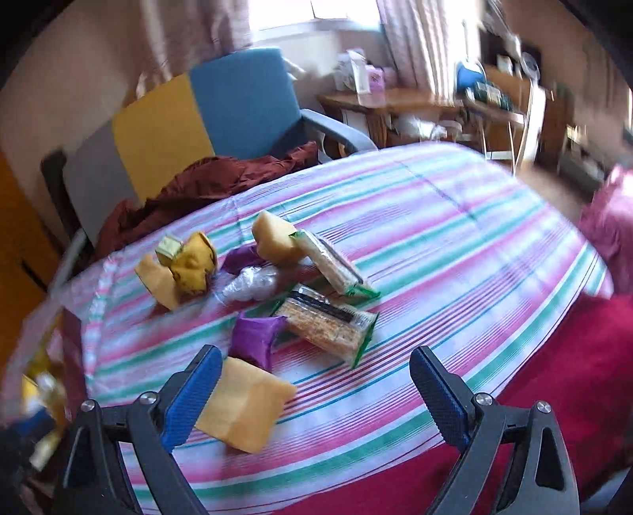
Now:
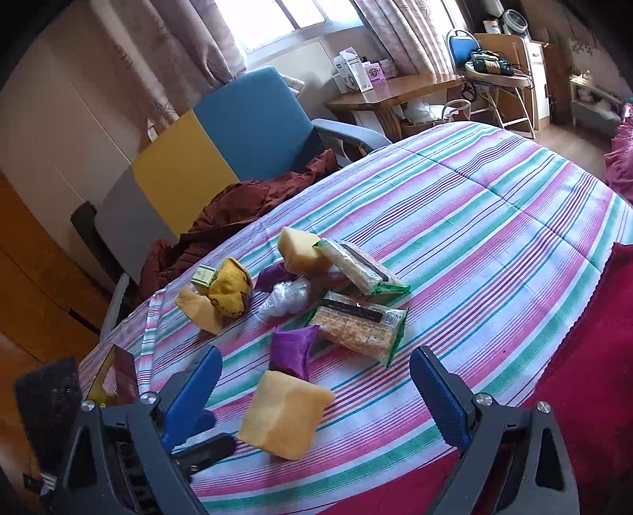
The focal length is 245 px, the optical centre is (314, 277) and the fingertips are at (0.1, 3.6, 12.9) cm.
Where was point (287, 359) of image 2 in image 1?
[250, 348]
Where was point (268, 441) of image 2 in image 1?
[230, 433]
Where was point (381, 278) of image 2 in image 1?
[356, 280]
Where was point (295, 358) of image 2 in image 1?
[259, 347]
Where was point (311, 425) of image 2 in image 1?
[271, 418]
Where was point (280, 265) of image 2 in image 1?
[251, 248]
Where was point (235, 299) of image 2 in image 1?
[198, 276]
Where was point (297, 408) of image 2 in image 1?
[260, 401]
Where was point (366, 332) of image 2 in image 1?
[334, 330]
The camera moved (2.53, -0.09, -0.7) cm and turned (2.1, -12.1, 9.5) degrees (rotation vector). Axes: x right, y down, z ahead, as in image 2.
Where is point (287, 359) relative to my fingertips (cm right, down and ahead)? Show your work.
In image 1: (250, 348)
Lens distortion: small
With the camera's turn undone = (250, 348) rotated by (-2.1, 12.1, -9.5) degrees = (315, 361)
Shift in x = 315 - 287 = 28 px
Pixels from centre = 315 - 314 = 1 px
Depth = (focal length * move right - pixels from centre * move ahead) / shift = (245 * 2.53 - 1 * (-0.7)) / 28 = (619.85 - (-0.7)) / 28 = 620.55 / 28 = 22.2 cm
Right of the camera ≈ -2.7 cm
Down from the camera ≈ 7.8 cm
Offset = (right, down, depth) - fingertips = (-2.7, 7.8, 22.2) - (0.1, 3.6, 12.9) = (-2.8, 4.2, 9.3) cm
Between the fingers? no
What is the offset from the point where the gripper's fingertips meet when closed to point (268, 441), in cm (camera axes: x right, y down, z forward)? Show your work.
In image 1: (230, 433)
Lens distortion: significant, but it mostly cancels in the depth
With the camera's turn undone = (230, 433) rotated by (-2.1, 12.1, -9.5) degrees = (310, 447)
Shift in x = 310 - 268 = 42 px
Pixels from centre = 310 - 314 = -4 px
Depth = (focal length * move right - pixels from centre * move ahead) / shift = (245 * 2.53 - (-4) * (-0.7)) / 42 = (619.85 - 2.8) / 42 = 617.05 / 42 = 14.7 cm
Right of the camera ≈ -3.4 cm
Down from the camera ≈ 12.0 cm
Offset = (right, down, depth) - fingertips = (-3.4, 12.0, 14.7) - (0.1, 3.6, 12.9) = (-3.5, 8.4, 1.8) cm
Between the fingers? no
